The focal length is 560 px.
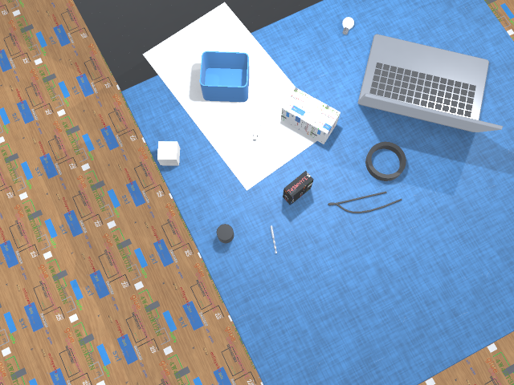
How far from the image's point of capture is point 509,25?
2256 millimetres

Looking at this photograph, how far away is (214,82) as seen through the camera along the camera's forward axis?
4.820 ft

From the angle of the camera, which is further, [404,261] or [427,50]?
[427,50]

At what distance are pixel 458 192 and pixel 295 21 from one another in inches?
24.78

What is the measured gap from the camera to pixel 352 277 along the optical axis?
1331 mm

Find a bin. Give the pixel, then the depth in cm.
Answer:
(225, 74), 147.5 cm

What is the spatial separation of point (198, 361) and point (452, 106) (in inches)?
45.75

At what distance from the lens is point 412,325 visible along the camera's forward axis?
1.30 m

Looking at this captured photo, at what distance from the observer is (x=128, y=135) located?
213.3 cm

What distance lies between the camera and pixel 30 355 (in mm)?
1913

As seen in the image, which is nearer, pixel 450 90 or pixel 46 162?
pixel 450 90

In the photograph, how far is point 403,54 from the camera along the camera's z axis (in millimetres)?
1480

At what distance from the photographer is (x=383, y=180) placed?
1389 millimetres

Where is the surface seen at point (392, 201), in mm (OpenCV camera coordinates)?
(335, 23, 1382)

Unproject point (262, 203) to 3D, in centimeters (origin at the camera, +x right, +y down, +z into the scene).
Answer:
(1.3, 2.7, 138.3)

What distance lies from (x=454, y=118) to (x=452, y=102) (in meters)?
0.22

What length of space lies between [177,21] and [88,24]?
327 mm

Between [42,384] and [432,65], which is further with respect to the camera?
[42,384]
